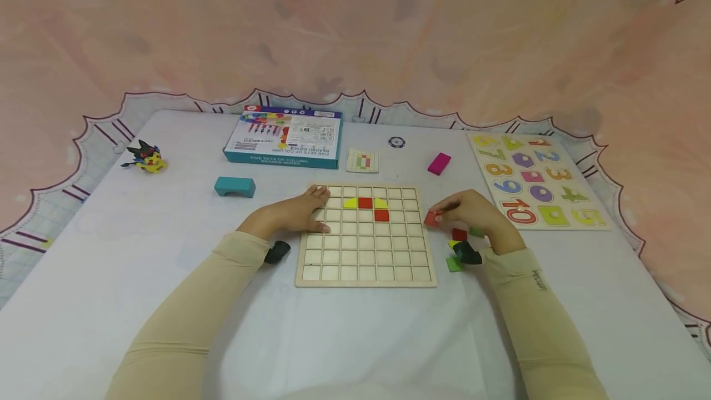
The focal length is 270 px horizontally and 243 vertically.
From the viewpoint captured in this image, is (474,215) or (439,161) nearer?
(474,215)

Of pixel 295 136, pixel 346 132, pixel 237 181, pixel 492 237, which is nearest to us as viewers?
pixel 492 237

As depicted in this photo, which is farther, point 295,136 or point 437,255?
point 295,136

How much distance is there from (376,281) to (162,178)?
452 millimetres

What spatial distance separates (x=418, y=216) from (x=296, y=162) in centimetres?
27.1

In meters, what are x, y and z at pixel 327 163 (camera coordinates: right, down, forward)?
(-0.073, -0.083, 0.544)

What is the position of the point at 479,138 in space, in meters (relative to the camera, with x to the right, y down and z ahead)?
(0.285, -0.166, 0.650)

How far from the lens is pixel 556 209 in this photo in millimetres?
534

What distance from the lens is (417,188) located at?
54.2 cm

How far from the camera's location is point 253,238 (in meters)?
0.36

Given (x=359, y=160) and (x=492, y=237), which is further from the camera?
(x=359, y=160)

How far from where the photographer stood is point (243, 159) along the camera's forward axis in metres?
0.53

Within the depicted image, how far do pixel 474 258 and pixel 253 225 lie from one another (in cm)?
33.4

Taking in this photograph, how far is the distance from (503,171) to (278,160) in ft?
1.59

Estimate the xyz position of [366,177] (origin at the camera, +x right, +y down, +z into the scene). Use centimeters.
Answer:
(0.7, -5.3, 55.3)

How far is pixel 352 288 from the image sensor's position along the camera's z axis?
413 millimetres

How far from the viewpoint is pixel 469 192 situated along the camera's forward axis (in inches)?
17.43

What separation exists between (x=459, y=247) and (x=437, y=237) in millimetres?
54

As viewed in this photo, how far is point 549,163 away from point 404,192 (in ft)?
1.20

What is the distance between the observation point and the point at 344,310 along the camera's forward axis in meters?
0.39

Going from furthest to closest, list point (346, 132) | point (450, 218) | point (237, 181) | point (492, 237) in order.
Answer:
point (346, 132)
point (237, 181)
point (450, 218)
point (492, 237)

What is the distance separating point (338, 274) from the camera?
0.42 meters

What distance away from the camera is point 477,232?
47.7 centimetres
